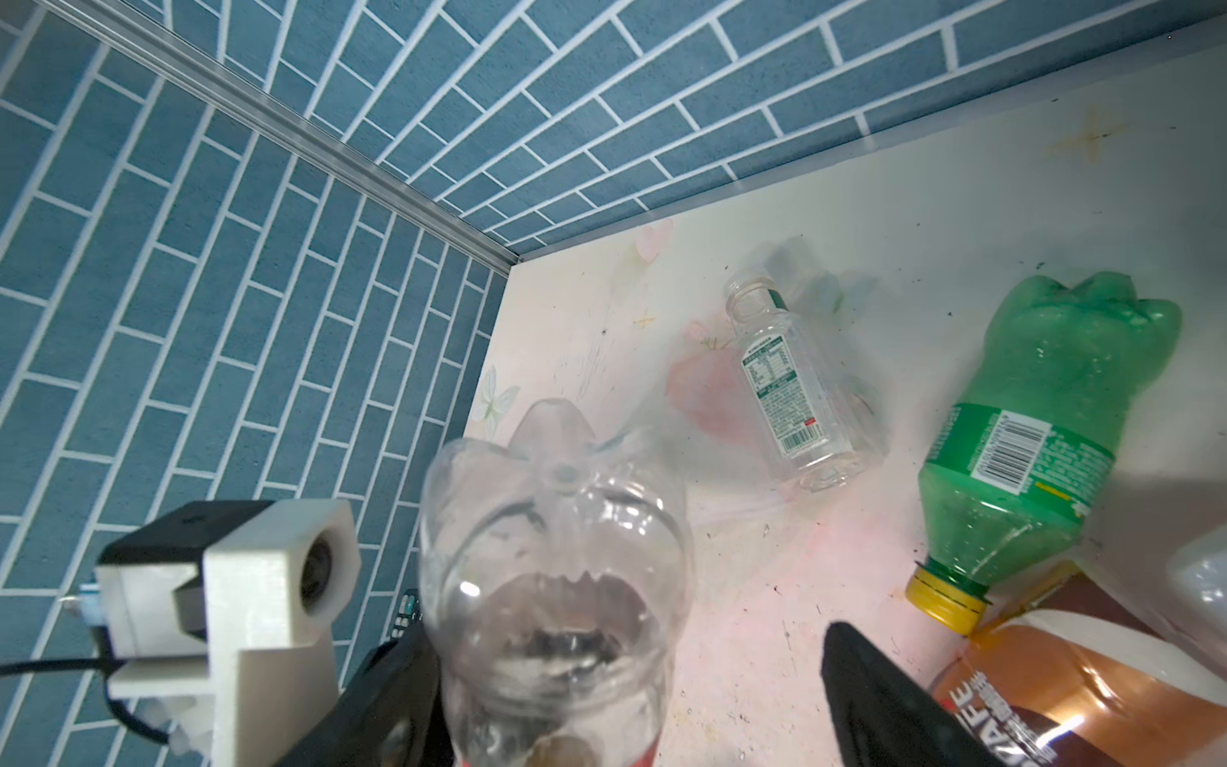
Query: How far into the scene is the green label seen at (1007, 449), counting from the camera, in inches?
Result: 7.4 inches
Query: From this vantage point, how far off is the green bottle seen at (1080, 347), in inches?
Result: 7.5 inches
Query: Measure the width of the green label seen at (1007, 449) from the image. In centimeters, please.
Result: 3.2 centimeters
